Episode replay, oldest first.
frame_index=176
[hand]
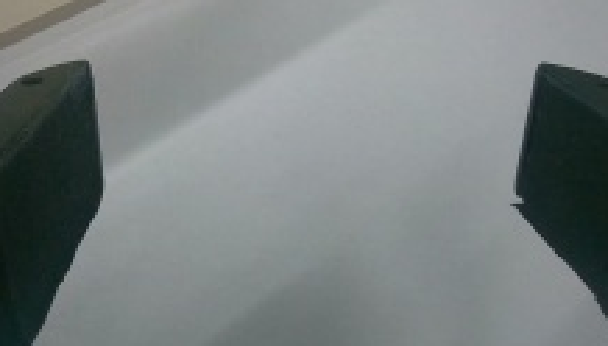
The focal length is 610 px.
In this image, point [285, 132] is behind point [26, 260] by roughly 3.1 inches.
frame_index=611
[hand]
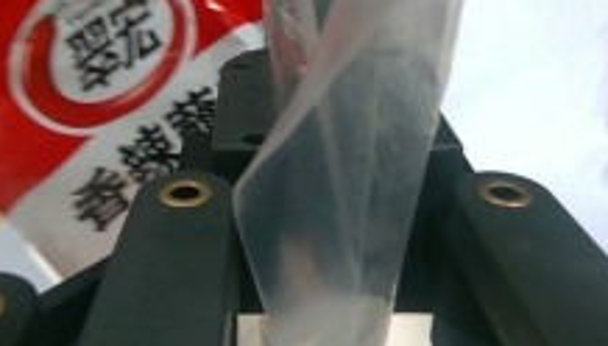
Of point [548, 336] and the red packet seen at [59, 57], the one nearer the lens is point [548, 336].
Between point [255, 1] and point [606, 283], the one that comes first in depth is point [606, 283].
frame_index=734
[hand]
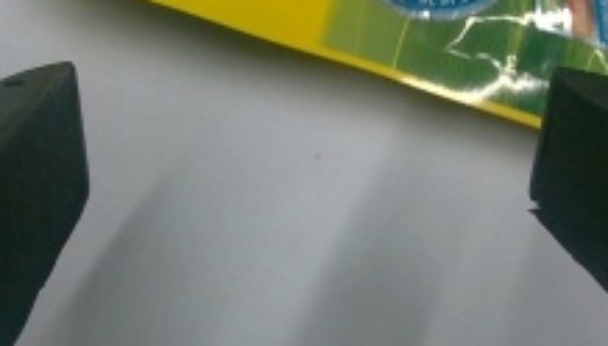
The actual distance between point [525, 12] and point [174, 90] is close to 3.2 inches.
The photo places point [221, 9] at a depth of 5.0 inches.
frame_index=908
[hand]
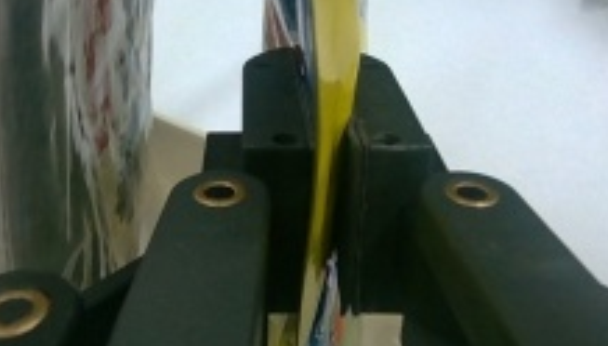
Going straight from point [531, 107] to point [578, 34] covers 4.1 inches.
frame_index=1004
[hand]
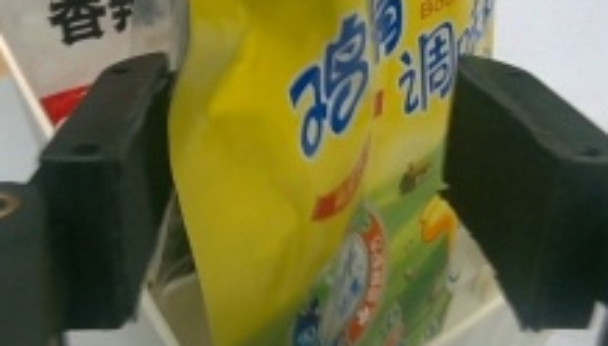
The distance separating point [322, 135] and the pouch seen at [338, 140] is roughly 0.2 inches.
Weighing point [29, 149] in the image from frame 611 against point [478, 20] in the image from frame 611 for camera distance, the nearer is point [29, 149] in the image from frame 611.
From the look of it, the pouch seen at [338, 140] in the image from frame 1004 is 4.7 inches from the camera.
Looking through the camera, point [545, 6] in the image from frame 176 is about 7.4 inches away.
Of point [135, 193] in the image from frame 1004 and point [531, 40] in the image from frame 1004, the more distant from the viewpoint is point [531, 40] in the image from frame 1004.
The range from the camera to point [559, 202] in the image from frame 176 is 3.9 inches.
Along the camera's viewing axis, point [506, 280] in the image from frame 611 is 2.6 inches out.
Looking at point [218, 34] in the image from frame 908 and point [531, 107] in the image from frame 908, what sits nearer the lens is point [531, 107] in the image from frame 908.
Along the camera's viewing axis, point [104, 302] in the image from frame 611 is 2.4 inches out.
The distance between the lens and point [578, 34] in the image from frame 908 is 16.7 inches.
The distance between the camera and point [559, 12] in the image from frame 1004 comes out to 18.6 inches.
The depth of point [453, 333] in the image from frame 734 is 4.8 inches.
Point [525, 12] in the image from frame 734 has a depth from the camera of 5.4 inches.
